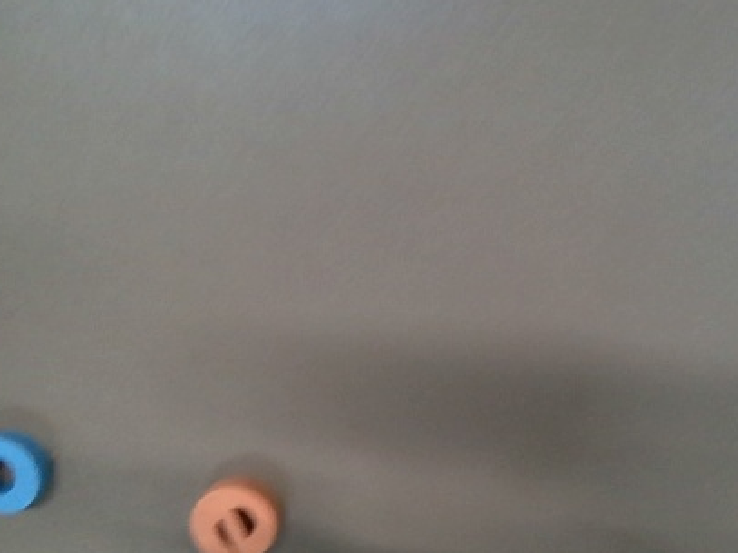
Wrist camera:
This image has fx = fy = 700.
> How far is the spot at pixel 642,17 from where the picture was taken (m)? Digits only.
0.193
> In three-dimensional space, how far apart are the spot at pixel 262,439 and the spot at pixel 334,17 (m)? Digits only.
0.123
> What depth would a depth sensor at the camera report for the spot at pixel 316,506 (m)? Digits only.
0.215
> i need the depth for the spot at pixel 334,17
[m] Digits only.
0.195
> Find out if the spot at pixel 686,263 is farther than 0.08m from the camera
Yes
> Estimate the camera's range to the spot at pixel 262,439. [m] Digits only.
0.212
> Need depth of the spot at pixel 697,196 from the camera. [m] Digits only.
0.199
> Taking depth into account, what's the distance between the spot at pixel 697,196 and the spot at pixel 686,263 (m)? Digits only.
0.019
